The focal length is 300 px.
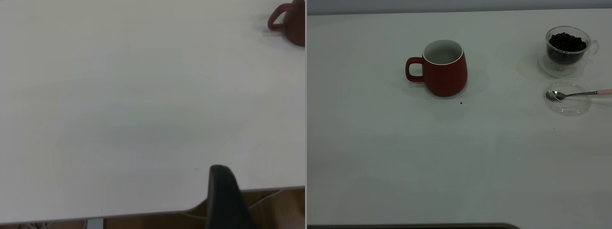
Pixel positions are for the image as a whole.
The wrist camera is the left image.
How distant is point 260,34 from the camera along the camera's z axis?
550 mm

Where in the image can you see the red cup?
(294, 25)

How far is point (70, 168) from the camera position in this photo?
0.445 m

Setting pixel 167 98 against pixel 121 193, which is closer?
pixel 121 193

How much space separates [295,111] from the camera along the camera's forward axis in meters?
0.481

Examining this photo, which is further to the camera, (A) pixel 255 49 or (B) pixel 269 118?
(A) pixel 255 49

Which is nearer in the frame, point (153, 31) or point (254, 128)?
point (254, 128)

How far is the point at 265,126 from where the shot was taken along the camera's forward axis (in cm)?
47.0

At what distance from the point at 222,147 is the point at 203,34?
0.219 m

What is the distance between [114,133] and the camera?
0.469 m

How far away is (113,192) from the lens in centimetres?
43.0

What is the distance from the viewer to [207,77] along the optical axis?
512 millimetres

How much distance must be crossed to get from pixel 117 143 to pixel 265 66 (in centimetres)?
28.4

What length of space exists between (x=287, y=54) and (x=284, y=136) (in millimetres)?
157

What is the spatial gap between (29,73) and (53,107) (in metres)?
0.082

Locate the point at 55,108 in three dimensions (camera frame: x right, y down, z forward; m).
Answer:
(-0.155, -0.010, 0.489)

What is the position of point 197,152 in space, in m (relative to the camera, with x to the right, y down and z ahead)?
(0.068, 0.057, 0.453)

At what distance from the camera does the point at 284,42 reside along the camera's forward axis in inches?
21.30
